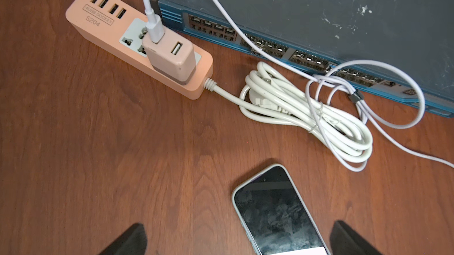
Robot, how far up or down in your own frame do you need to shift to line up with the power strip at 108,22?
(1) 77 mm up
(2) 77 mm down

1

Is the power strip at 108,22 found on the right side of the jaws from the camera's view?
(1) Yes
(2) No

2

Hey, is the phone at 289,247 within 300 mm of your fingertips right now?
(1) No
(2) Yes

2

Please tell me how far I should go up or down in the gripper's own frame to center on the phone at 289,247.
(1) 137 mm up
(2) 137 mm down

2

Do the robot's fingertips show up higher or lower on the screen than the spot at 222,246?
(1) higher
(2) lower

1

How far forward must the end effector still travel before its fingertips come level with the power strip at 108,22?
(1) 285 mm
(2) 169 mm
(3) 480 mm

2

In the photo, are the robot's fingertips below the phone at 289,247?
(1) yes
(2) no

2

